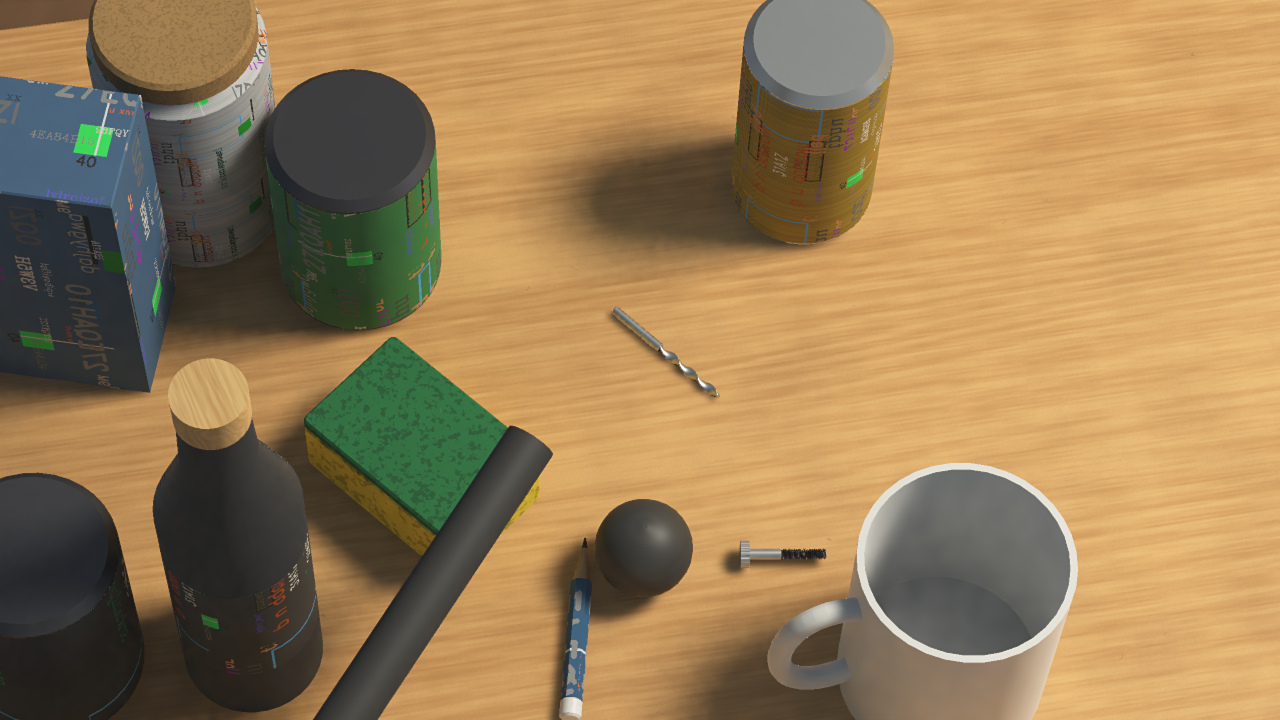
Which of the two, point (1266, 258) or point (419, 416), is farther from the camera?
point (1266, 258)

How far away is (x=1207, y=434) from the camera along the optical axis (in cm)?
154.1

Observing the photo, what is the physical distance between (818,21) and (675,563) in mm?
246

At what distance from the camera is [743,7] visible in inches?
64.90

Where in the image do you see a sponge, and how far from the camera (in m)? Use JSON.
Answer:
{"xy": [403, 442], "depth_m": 1.482}

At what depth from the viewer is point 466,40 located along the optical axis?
1.64 metres

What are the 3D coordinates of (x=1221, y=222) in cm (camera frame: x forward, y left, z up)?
(159.6, -27.2, 6.4)

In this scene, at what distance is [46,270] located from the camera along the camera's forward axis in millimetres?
1452

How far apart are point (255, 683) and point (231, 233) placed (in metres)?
0.22

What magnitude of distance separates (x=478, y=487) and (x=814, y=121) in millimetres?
234

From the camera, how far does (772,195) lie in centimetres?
155.0

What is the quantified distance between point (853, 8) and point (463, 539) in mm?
307

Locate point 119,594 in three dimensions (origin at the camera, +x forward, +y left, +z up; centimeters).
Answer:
(139.2, 21.2, -9.6)

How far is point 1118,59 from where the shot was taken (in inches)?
64.54

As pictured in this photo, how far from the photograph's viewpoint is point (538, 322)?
5.120 feet

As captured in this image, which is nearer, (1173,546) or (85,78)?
(1173,546)

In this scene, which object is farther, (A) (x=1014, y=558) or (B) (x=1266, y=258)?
(B) (x=1266, y=258)

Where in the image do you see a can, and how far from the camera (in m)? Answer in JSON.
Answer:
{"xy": [355, 198], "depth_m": 1.461}

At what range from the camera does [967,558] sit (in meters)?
1.48
